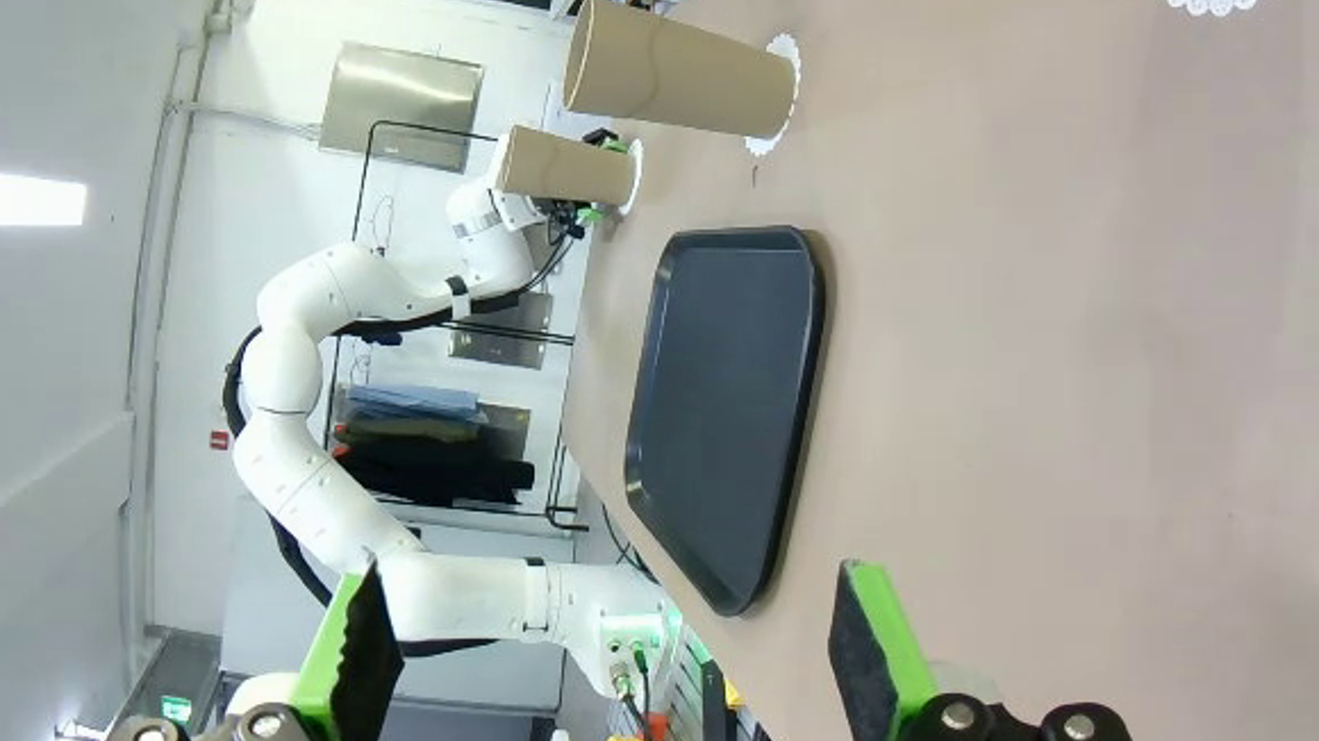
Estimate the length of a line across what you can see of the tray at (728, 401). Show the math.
True size ≈ 26.4 cm
Opposite edges: (693, 586), (754, 227)
Apparent size = √((754 − 693)² + (586 − 227)²) = 364 px
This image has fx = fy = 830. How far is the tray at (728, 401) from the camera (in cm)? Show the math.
Depth = focal length × true size ÷ apparent size = 830 × 26.4 ÷ 364 = 60.2 cm
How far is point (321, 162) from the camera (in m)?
4.172
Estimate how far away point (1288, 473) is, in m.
0.182
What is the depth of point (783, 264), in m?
0.539
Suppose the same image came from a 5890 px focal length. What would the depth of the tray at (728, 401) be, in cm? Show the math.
Depth = focal length × true size ÷ apparent size = 5890 × 26.4 ÷ 364 = 427.2 cm
